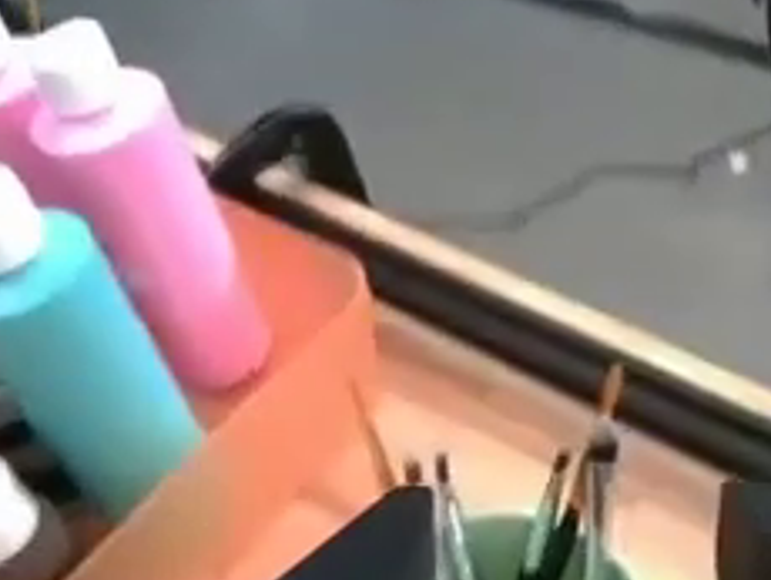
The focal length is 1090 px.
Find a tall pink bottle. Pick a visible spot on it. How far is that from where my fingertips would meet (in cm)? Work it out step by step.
Where the fingertips would meet: at (591, 521), depth ~ 10.9 cm
Tall pink bottle: at (108, 132), depth ~ 37.8 cm
Ahead = object depth - fingertip depth = 37.8 - 10.9 = 26.9 cm
Right of the fingertips ~ -14.2 cm
Down from the fingertips ~ -9.0 cm
Distance = sqrt(ahead**2 + right**2 + down**2) = sqrt(26.9**2 + (-14.2)**2 + (-9.0)**2) = 31.7 cm
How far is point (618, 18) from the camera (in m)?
2.120
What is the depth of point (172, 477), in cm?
36.2
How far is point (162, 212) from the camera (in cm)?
40.2
